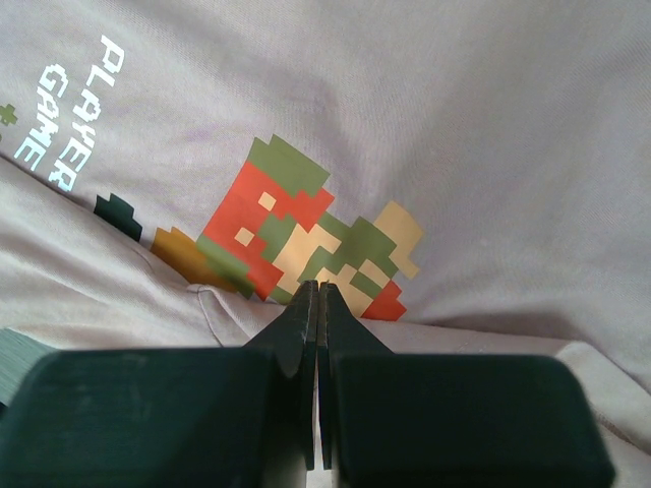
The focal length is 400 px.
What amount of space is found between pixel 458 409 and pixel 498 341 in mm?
140

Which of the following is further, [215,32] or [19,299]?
[19,299]

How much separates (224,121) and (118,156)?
59 millimetres

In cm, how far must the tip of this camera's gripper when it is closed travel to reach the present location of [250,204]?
5.6

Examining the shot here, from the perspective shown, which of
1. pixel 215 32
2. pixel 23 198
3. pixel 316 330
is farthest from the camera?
pixel 23 198

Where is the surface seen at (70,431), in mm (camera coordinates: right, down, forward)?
(-20, 15, 31)

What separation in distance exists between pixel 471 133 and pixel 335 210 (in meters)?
0.061

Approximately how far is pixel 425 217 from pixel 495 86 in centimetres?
5.4

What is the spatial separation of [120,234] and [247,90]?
96mm

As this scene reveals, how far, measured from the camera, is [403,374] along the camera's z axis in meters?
0.034

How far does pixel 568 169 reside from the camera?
14.2 cm

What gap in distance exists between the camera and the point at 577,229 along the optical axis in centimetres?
14.7

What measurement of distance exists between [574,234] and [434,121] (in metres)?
0.067

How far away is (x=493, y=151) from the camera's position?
0.483 feet

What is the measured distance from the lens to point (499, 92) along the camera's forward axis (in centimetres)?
14.1

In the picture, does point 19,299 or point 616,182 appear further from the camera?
point 19,299

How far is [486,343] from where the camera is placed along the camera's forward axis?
15.8cm

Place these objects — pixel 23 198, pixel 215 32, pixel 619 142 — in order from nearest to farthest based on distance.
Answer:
pixel 619 142, pixel 215 32, pixel 23 198

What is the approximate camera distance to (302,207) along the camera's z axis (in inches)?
6.78

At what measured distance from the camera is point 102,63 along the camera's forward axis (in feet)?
0.579

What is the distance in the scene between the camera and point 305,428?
63 mm

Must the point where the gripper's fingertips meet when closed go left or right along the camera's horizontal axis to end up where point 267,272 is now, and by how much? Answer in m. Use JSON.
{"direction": "left", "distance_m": 0.025}

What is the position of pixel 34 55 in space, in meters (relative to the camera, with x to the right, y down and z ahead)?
(-0.136, -0.087, 0.183)

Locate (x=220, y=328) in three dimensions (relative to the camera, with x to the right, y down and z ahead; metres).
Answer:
(-0.050, 0.040, 0.187)

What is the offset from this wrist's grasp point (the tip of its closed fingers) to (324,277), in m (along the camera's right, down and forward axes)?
(0.002, -0.003, 0.030)

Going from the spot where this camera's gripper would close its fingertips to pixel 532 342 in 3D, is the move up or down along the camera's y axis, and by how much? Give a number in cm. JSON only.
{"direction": "down", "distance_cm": 2.0}

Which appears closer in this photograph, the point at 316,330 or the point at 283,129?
the point at 316,330
